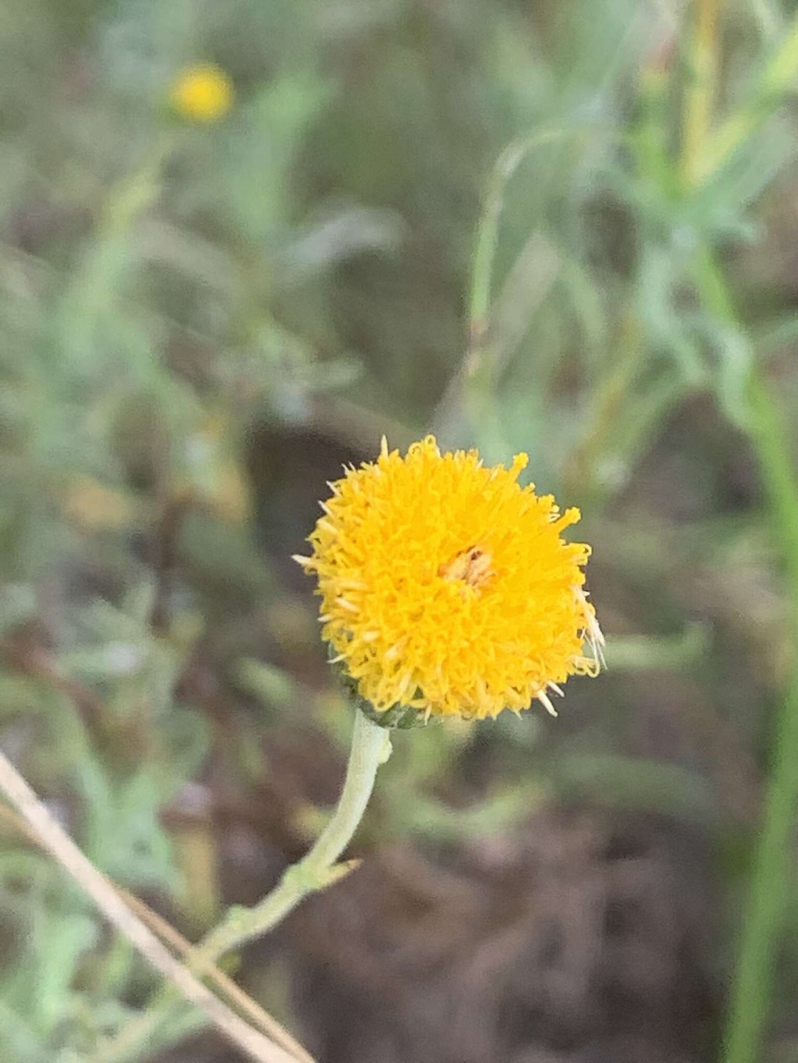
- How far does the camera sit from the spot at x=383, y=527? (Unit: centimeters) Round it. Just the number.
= 9
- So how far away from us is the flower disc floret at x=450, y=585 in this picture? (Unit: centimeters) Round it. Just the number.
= 9
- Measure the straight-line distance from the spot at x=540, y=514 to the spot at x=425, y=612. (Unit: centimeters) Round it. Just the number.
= 1
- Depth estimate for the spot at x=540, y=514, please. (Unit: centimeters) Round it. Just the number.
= 9
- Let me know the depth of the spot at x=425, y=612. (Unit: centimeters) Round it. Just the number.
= 9
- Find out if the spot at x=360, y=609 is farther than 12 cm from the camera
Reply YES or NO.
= NO
